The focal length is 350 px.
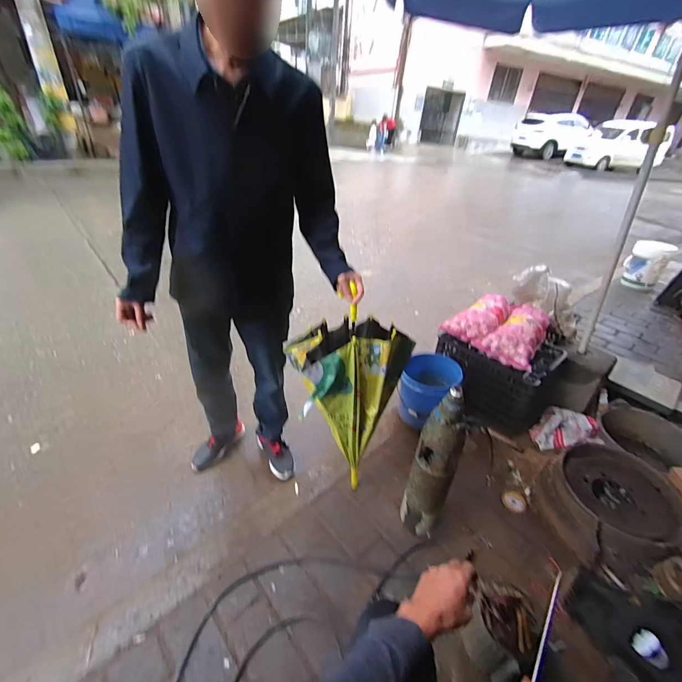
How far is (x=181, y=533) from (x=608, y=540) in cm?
151.2

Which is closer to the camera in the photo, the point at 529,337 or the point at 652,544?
the point at 652,544

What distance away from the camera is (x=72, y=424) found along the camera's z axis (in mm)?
1803

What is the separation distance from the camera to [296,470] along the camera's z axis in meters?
1.638

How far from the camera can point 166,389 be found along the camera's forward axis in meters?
2.025

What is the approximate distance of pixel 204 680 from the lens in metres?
0.848

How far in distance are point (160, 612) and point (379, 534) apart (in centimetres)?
68.3

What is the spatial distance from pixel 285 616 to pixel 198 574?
0.302 meters

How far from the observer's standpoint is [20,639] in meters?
1.071

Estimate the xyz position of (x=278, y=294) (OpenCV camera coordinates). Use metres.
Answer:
(-0.203, -0.147, 1.153)

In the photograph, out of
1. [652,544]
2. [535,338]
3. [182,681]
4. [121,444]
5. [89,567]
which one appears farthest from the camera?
[121,444]

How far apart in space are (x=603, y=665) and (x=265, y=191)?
1524 mm

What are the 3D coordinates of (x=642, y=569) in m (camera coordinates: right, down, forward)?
(0.938, 0.714, 1.025)

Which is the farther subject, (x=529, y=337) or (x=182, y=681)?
(x=529, y=337)

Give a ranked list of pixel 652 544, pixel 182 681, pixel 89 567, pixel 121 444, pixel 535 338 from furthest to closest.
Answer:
1. pixel 121 444
2. pixel 535 338
3. pixel 89 567
4. pixel 652 544
5. pixel 182 681

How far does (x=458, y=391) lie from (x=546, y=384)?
109.4cm

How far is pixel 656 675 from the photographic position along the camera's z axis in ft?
2.723

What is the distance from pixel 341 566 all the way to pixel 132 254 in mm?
1093

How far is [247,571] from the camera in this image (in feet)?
3.462

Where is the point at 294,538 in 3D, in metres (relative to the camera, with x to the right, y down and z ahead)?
(-0.153, 0.665, 1.144)

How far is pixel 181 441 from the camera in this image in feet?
5.634

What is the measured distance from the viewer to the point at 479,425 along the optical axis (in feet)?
5.150

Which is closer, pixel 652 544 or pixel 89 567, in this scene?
pixel 652 544
